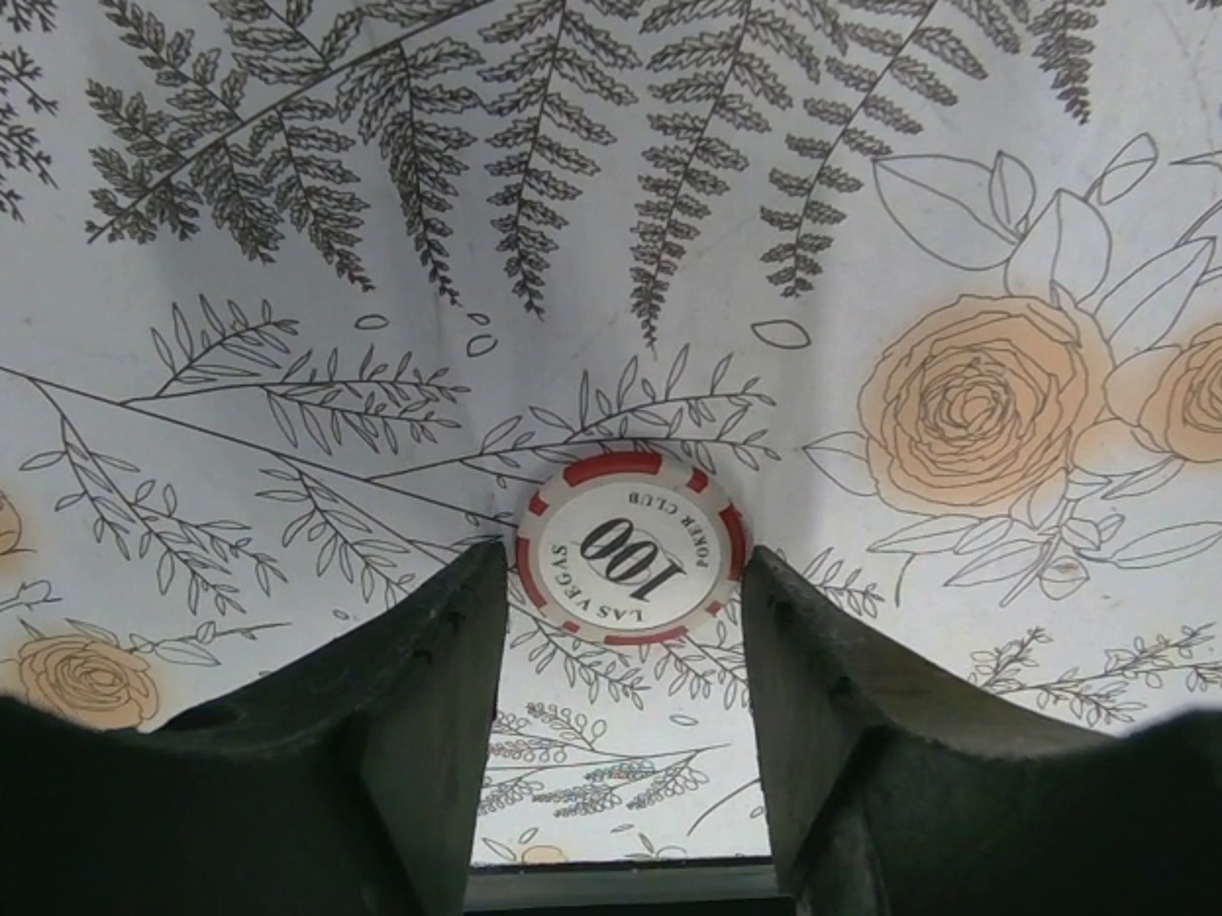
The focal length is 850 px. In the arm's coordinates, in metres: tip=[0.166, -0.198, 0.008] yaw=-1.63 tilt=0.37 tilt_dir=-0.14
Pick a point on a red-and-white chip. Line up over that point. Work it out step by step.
Red-and-white chip: pixel (630, 532)
Spot straight below the gripper: (619, 560)
Error right in the image ≈ 0.002 m
Error up in the image ≈ 0.006 m
Image right, in the arm's axes = (cos(yaw), sin(yaw)) = (cos(-1.63), sin(-1.63)) = (-0.059, -0.998)
Image up, in the arm's axes = (-sin(yaw), cos(yaw)) = (0.998, -0.059)
Move = error right × image right + error up × image up = 0.002 × (-0.059, -0.998) + 0.006 × (0.998, -0.059) = (0.006, -0.002) m
New position = tip + move = (0.166, -0.198) + (0.006, -0.002) = (0.172, -0.200) m
Distance to move = √(0.006² + (-0.002)²) = 0.006 m
Lined up already (within 0.02 m)? 0.006 < 0.02, so yes
